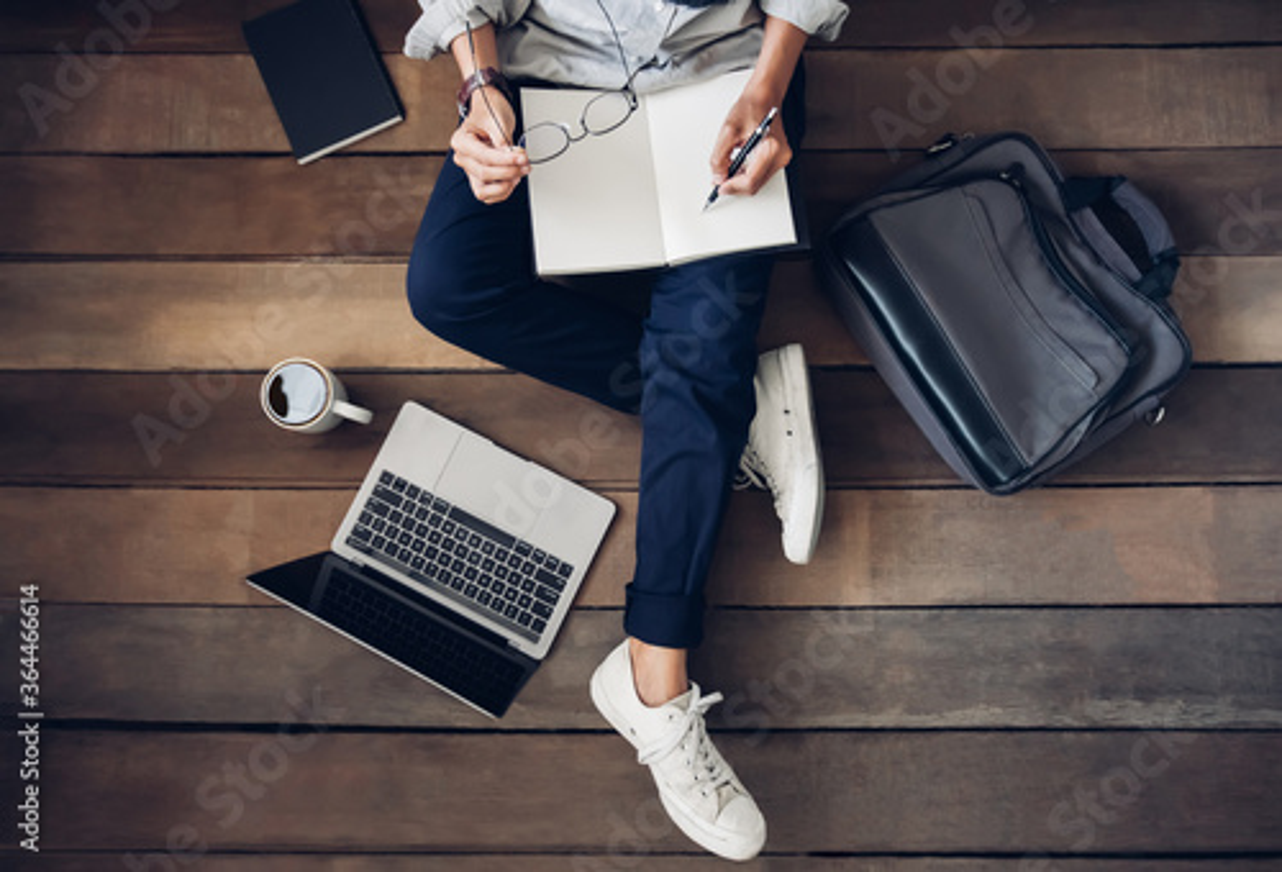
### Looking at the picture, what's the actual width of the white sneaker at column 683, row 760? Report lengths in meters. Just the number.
0.13

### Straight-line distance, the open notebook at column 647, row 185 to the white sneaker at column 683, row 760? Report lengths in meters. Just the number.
0.69

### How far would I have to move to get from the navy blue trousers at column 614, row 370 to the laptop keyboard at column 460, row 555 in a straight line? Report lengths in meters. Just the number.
0.30

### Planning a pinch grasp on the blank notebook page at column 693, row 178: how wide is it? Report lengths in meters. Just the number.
0.16

